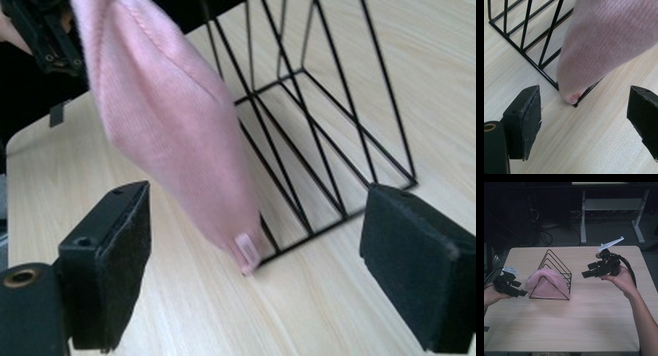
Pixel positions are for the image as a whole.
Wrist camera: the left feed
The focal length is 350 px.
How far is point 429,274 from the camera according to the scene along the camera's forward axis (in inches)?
2.96

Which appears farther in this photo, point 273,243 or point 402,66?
point 402,66

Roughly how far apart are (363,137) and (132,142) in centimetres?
21.2

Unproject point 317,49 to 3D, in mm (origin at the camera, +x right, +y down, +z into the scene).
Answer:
(93, -153, 421)

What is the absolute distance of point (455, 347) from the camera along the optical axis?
0.074 metres

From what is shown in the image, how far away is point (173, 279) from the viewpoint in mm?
302

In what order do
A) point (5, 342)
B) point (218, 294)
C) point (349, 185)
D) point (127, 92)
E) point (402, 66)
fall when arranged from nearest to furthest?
point (5, 342), point (127, 92), point (218, 294), point (349, 185), point (402, 66)

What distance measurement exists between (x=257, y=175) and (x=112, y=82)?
190 mm

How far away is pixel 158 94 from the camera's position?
190mm

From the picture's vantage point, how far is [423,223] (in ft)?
0.259

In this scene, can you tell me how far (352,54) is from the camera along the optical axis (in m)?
0.402

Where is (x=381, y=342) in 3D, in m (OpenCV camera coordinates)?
(0.096, 0.110, 0.238)

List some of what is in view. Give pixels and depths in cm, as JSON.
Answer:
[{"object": "small pale tag", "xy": [246, 247], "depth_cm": 25.8}, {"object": "cloth", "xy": [162, 114], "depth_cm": 19.2}]

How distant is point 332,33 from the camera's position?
1.416 feet

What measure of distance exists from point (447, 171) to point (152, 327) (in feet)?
0.901

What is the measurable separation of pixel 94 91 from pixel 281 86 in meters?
0.259

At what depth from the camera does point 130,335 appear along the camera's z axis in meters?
0.285

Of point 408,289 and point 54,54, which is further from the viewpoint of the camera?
point 54,54
